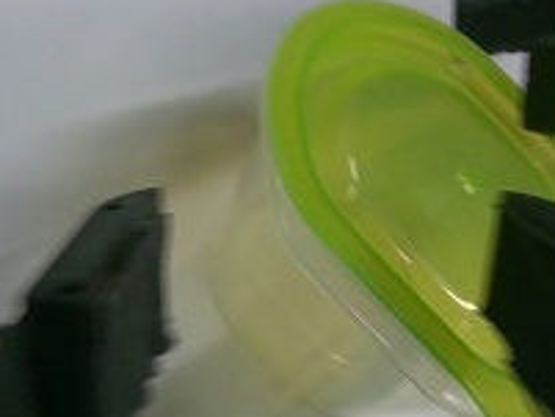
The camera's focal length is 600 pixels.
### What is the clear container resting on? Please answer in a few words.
A pale, whitish surface

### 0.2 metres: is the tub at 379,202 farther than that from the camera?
No.

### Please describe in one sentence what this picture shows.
A clear plastic container with a translucent green lid rests on a pale surface, with dark gripper parts visible at the sides of the view.

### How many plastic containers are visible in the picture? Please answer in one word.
One

